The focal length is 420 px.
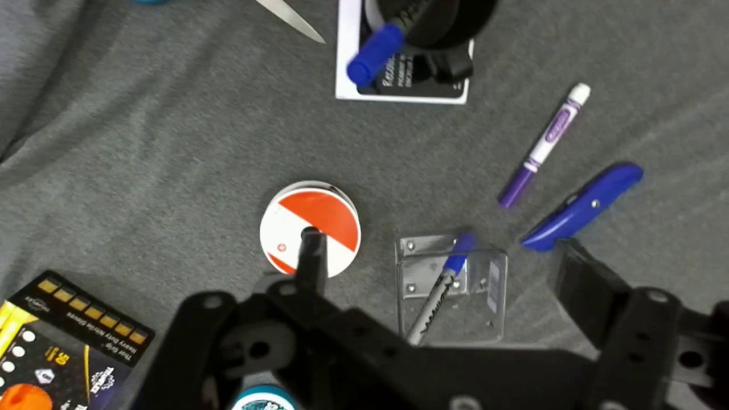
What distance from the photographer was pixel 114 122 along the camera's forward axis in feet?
1.30

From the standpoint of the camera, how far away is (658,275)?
0.49 metres

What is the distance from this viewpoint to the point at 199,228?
434mm

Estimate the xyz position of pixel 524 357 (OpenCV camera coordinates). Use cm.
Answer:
(3.6, 3.4, 9.3)

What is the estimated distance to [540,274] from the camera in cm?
47.6

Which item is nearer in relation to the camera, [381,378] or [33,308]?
[381,378]

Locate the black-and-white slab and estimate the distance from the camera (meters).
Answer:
(406, 82), 0.395 meters

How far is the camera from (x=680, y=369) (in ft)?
0.36

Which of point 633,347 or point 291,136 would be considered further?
point 291,136

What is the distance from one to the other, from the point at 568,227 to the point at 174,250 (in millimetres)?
414

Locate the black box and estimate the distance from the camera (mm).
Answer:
(66, 341), 402 mm

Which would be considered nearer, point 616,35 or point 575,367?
point 575,367

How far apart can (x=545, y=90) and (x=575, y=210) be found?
0.417ft

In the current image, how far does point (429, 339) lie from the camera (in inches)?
19.42

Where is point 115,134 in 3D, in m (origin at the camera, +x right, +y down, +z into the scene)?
(-0.238, -0.069, 0.399)

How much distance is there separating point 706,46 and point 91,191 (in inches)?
24.58

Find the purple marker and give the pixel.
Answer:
(545, 145)

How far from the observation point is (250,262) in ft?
1.47

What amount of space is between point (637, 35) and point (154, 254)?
1.743ft

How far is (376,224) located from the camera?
17.42 inches
